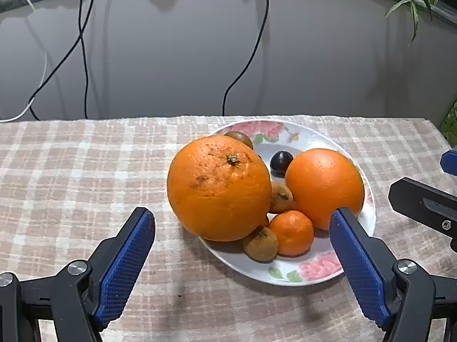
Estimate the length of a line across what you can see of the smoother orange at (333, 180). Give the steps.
Real span ≈ 6.1 cm
Endpoints: (293, 203), (357, 167)
Span in pixels = √((357 − 293)² + (203 − 167)²) = 73 px
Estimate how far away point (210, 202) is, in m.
0.160
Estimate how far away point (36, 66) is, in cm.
36.9
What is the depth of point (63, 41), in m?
0.360
